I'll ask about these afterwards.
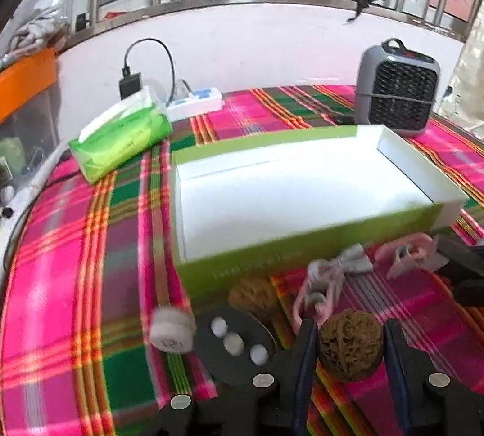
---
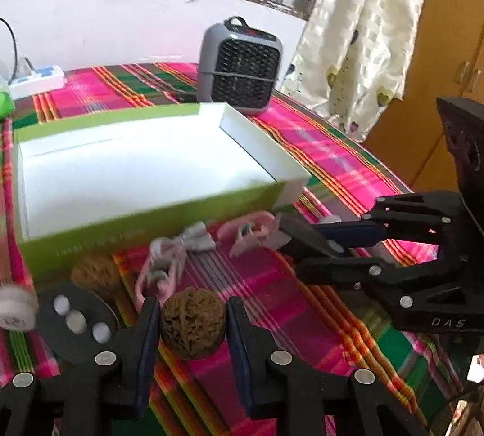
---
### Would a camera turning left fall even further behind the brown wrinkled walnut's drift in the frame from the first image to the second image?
no

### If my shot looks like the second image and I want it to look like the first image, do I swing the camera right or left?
left

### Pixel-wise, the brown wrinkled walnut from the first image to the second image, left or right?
left

